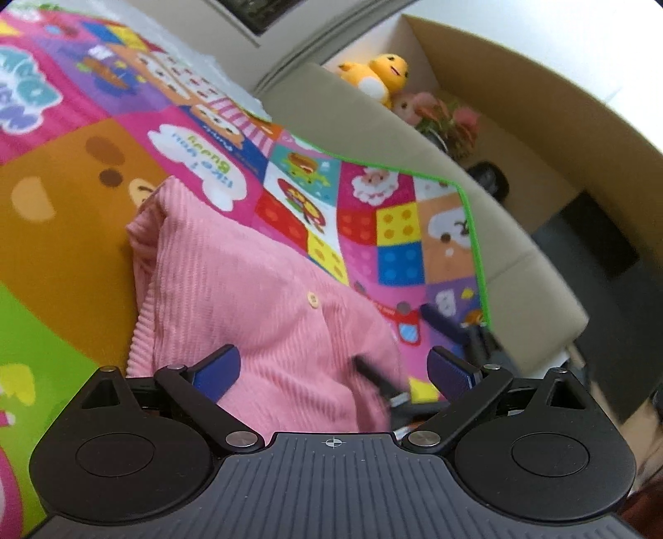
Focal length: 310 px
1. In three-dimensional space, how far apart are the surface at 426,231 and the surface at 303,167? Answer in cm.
35.5 centimeters.
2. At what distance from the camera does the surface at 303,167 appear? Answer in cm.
76.0 centimeters.
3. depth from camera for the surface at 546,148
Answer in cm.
100.0 centimeters.
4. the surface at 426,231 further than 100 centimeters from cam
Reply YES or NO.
NO.
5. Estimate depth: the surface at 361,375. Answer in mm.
215 millimeters.
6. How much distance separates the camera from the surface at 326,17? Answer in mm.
1592 millimeters.
